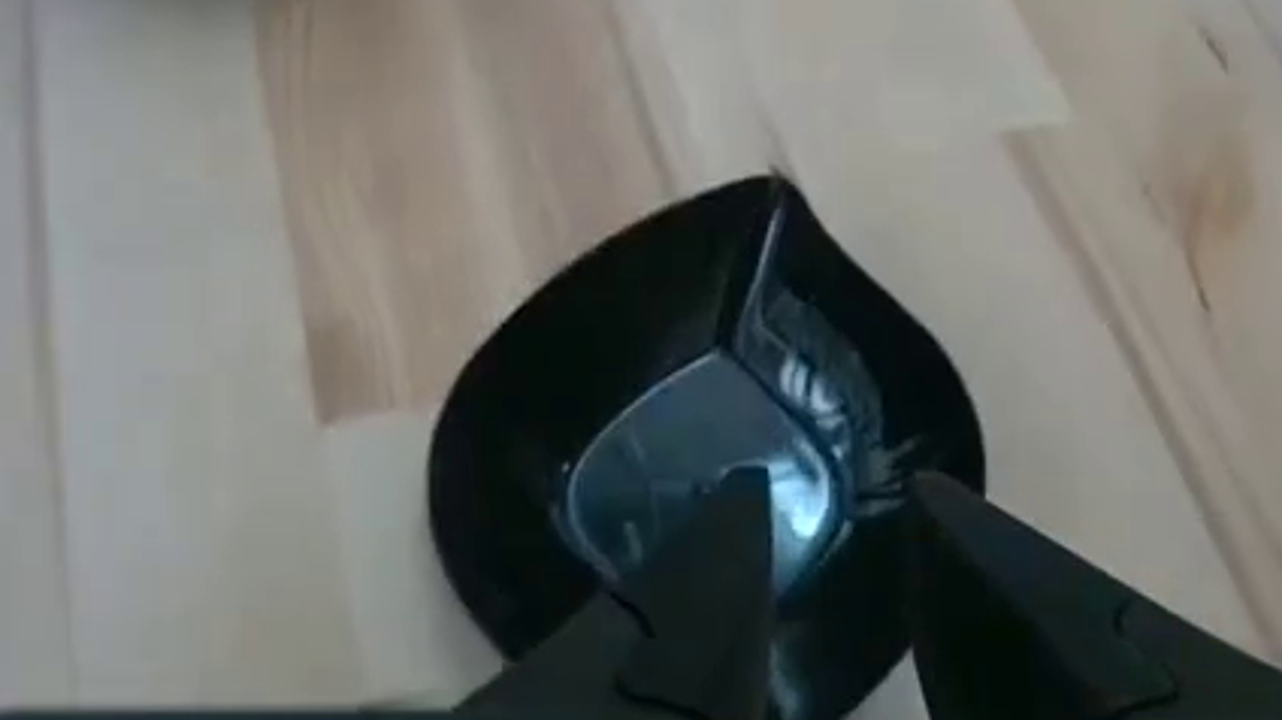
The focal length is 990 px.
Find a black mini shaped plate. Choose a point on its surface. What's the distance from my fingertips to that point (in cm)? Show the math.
Where the fingertips would meet: pixel (839, 510), depth ≈ 10.9 cm
Black mini shaped plate: pixel (715, 355), depth ≈ 16.0 cm
Ahead = object depth − fingertip depth = 16.0 − 10.9 = 5.1 cm
Right of the fingertips ≈ -1.5 cm
Down from the fingertips ≈ -1.6 cm
Straight-line distance = √(ahead² + right² + down²) = √(5.1² + (-1.5)² + (-1.6)²) = 5.6 cm
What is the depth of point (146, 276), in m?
0.19
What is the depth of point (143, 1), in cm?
22.0
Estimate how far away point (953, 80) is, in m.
0.23
